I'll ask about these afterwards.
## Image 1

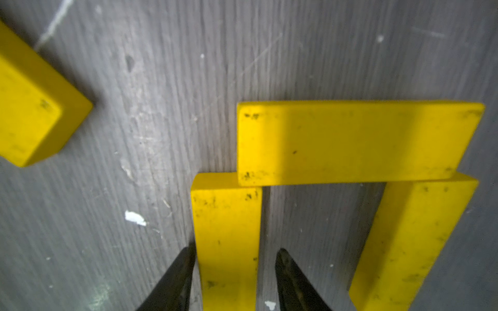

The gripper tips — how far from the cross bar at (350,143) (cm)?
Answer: 7.5 centimetres
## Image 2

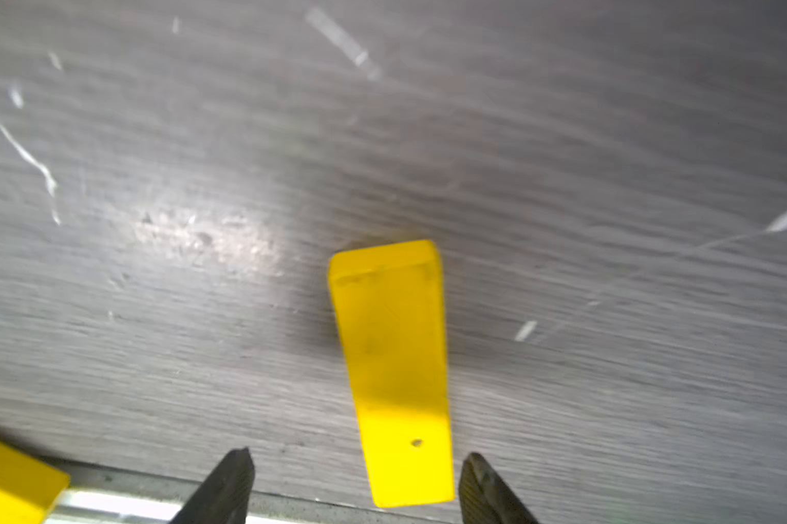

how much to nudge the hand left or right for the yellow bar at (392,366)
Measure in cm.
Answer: 0.6 centimetres right
